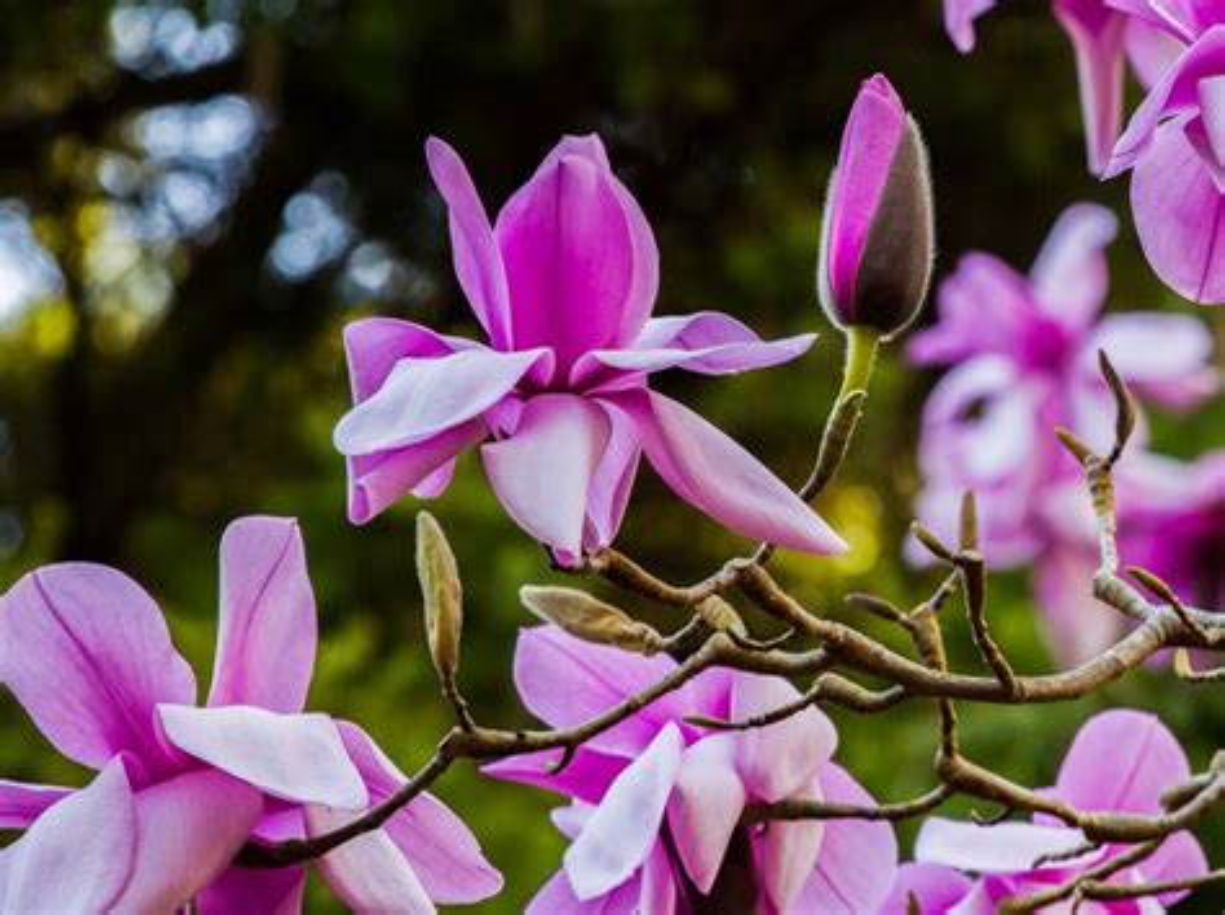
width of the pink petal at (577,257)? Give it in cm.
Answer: 4.7
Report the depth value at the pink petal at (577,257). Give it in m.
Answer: 1.009
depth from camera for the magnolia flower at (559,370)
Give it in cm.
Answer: 101.4
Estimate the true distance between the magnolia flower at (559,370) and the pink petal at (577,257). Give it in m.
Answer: 0.035
